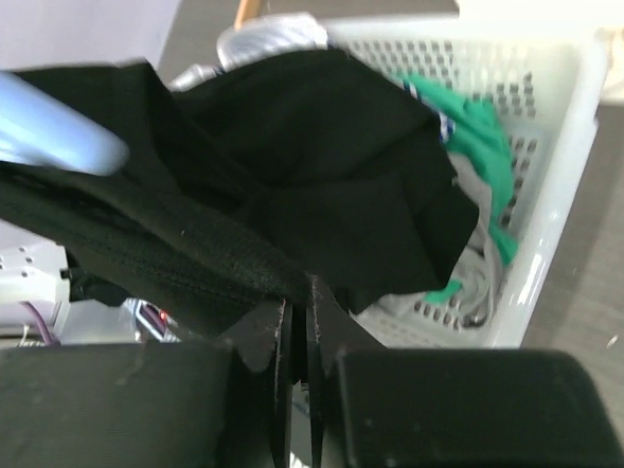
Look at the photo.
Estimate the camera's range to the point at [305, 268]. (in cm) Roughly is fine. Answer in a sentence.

The point at [305, 268] sits about 26 cm away.

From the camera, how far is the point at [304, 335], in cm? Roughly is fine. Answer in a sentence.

The depth is 9 cm.

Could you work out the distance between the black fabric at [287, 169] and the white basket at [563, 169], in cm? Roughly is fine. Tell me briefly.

Just about 16 cm.

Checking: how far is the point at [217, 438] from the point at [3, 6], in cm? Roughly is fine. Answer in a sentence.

They're about 81 cm apart.

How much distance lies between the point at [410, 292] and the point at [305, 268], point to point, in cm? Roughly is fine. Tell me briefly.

roughly 7 cm

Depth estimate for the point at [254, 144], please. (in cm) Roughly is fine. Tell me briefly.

27 cm from the camera.

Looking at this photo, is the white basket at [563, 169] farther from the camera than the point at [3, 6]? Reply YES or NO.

NO.

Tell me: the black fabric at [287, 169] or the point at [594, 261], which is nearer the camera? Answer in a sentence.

I'd say the black fabric at [287, 169].

